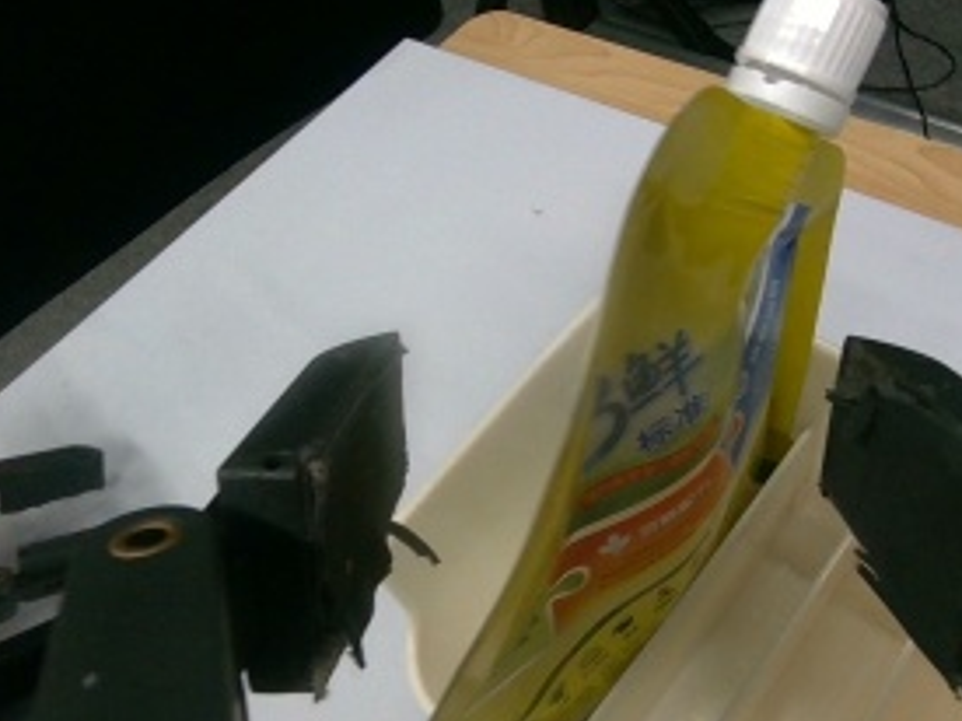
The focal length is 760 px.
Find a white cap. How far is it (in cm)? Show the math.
Location: (806, 50)
Edges: (754, 22), (863, 70)
Size in the image = √((863 − 754)² + (70 − 22)²) = 119 px
True size ≈ 2.0 cm
Distance from the camera = focal length × true size / size in the image = 760 × 2.0 / 119 = 12.8 cm
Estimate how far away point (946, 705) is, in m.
0.231
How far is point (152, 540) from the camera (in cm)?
6.8
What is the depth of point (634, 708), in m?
0.234
